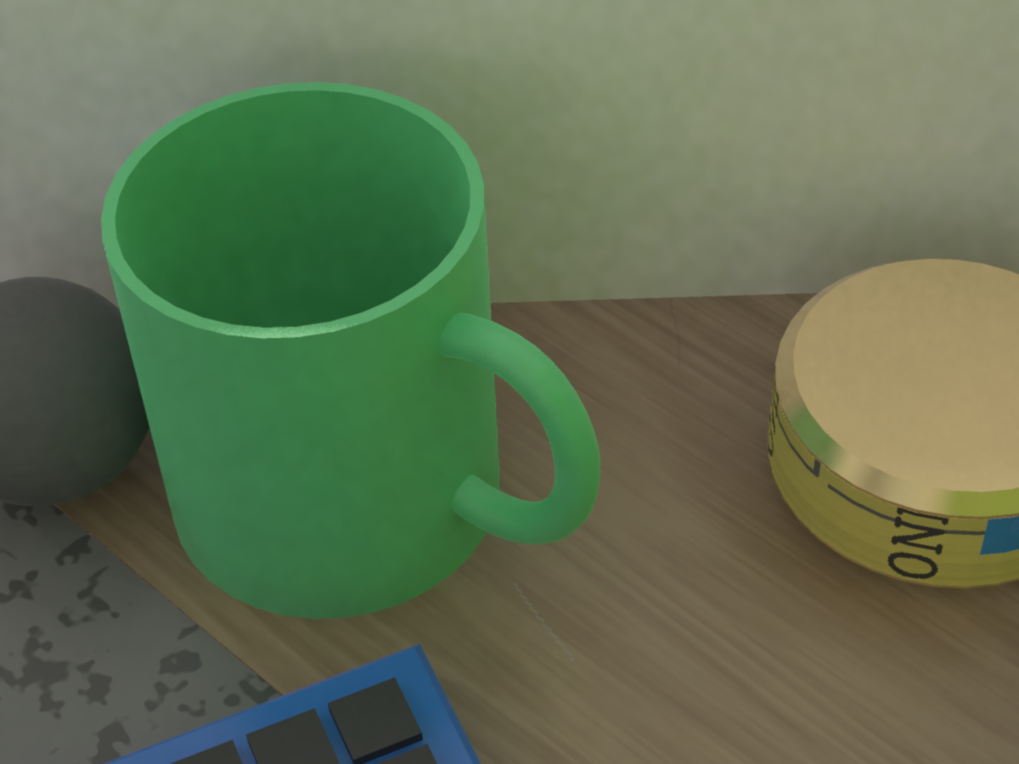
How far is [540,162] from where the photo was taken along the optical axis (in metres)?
0.492

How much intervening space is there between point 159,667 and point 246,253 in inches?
4.06

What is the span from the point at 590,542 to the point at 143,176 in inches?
5.49

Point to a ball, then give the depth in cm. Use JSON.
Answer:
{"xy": [64, 392], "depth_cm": 44.6}

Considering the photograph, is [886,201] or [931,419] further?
[886,201]

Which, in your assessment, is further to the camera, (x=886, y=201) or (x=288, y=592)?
(x=886, y=201)

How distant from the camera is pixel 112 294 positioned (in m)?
0.525

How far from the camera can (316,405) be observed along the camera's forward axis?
0.402 meters

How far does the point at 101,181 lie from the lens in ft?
1.622

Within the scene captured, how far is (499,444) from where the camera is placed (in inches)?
19.40

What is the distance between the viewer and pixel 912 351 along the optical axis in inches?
18.21

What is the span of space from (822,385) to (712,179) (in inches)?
2.79

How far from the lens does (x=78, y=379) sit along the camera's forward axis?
1.469 feet

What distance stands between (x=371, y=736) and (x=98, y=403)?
105 millimetres

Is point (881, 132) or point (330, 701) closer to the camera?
point (330, 701)

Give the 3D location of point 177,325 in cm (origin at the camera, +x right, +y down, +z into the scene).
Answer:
(-6.8, -1.2, 39.2)

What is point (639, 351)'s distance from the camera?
1.687 ft

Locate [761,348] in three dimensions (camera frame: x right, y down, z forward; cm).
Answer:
(6.8, -0.9, 51.3)
